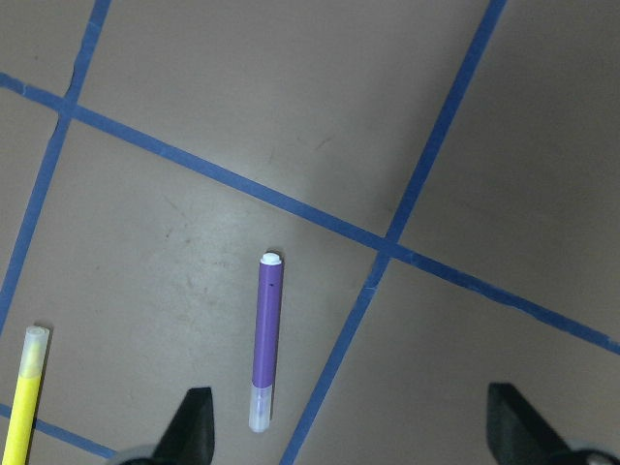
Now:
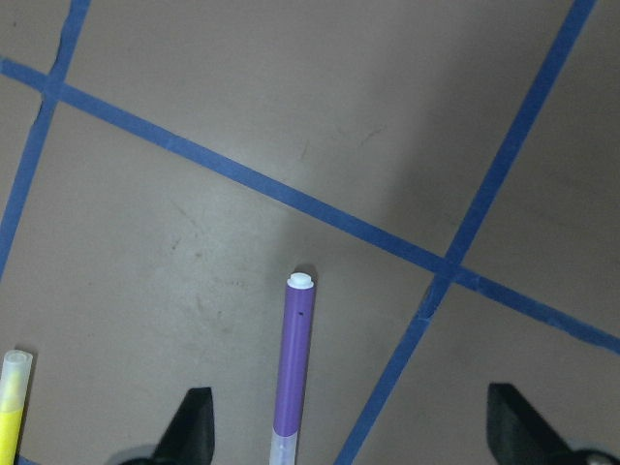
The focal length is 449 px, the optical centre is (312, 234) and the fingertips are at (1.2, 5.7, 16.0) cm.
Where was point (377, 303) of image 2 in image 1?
[333, 276]
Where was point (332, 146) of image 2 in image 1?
[293, 151]
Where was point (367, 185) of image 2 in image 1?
[321, 181]
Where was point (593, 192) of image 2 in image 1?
[497, 183]
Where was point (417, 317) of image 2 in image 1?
[365, 286]
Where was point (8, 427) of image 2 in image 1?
[28, 392]
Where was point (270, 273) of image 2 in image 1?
[247, 254]
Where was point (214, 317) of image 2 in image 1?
[202, 292]
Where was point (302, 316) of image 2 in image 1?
[273, 287]
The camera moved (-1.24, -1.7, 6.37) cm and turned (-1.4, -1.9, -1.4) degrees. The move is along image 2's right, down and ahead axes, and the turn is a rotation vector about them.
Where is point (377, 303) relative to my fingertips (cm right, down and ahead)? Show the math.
Match in image 1: (333, 276)
Lens distortion: small
With the camera's turn undone = (333, 276) rotated by (1.4, 1.9, 1.4) degrees = (347, 266)
Shift in y = 266 - 303 = -37 px
Pixels from centre = 266 - 234 = 32 px
Depth = (focal length × move down - pixels from centre × move ahead) / shift = (449 × (-1.7) - 32 × 6.37) / (-37) = (-763.3 - 203.84) / (-37) = -967.14 / (-37) = 26.1 cm
Right of the camera = (x - centre x) × depth / focal length = (377 - 312) × 26.1 / 449 = 3.8 cm
Down from the camera = (y - centre y) × depth / focal length = (303 - 234) × 26.1 / 449 = 4.0 cm
Offset = (right, down, depth) - fingertips = (3.8, 4.0, 26.1) - (1.2, 5.7, 16.0) = (2.6, -1.7, 10.1) cm
Between the fingers? no
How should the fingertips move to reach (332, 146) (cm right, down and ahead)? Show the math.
Match in image 1: (293, 151)
Lens distortion: small
With the camera's turn undone = (293, 151) rotated by (1.4, 1.9, 1.4) degrees = (310, 139)
Shift in x = 310 - 332 = -22 px
Pixels from centre = 310 - 312 = -2 px
Depth = (focal length × move right - pixels from centre × move ahead) / shift = (449 × (-1.24) - (-2) × 6.37) / (-22) = (-556.76 - (-12.74)) / (-22) = -544.02 / (-22) = 24.7 cm
Right of the camera = (x - centre x) × depth / focal length = (332 - 312) × 24.7 / 449 = 1.1 cm
Down from the camera = (y - centre y) × depth / focal length = (146 - 234) × 24.7 / 449 = -4.8 cm
Offset = (right, down, depth) - fingertips = (1.1, -4.8, 24.7) - (1.2, 5.7, 16.0) = (-0.1, -10.5, 8.7) cm
Between the fingers? no
